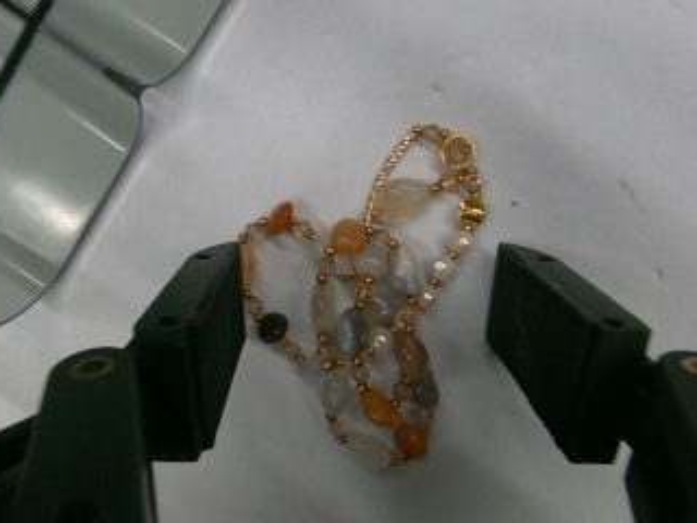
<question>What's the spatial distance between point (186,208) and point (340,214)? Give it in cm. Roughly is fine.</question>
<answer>4cm</answer>
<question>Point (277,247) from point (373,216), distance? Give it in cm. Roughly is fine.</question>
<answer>2cm</answer>
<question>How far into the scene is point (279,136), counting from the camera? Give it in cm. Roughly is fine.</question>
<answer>11cm</answer>
